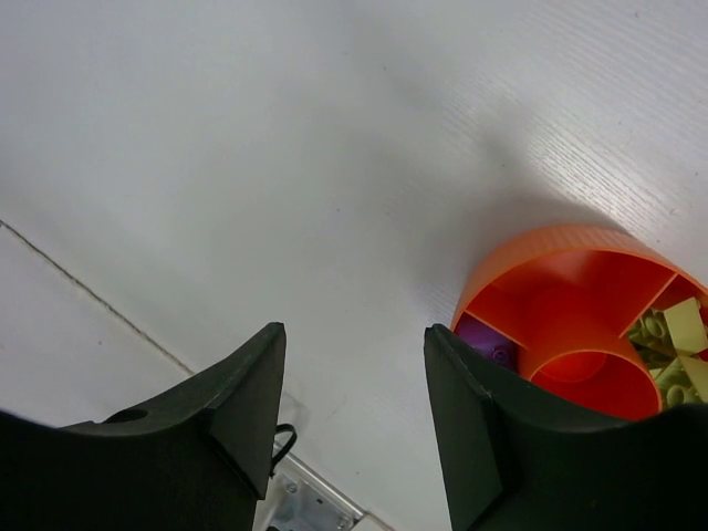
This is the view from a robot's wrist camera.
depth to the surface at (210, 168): 36.8 cm
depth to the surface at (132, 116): 37.6 cm
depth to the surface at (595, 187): 28.8 cm
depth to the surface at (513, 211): 30.7 cm
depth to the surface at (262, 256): 37.7 cm
